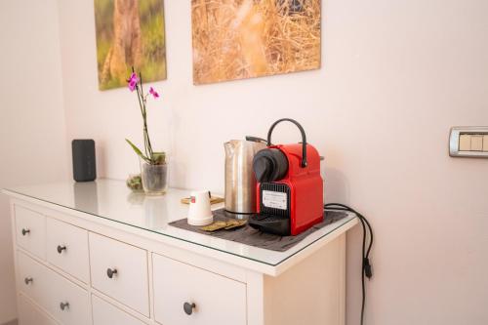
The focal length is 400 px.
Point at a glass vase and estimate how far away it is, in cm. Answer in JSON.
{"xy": [154, 178], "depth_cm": 148.5}
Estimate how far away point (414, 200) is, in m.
1.10
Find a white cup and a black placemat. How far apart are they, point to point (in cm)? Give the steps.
White cup: at (200, 209), depth ≈ 105.5 cm
Black placemat: at (257, 234), depth ≈ 97.1 cm
Offset across the image ≈ 15.6 cm
Depth offset = 105.5 - 97.1 = 8.4 cm
Distance = √(offset across the image² + depth offset²) = √(15.6² + 8.4²) = 17.7 cm
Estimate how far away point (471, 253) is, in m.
1.03
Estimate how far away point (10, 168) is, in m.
2.06
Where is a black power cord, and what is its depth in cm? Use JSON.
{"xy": [364, 251], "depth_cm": 117.5}
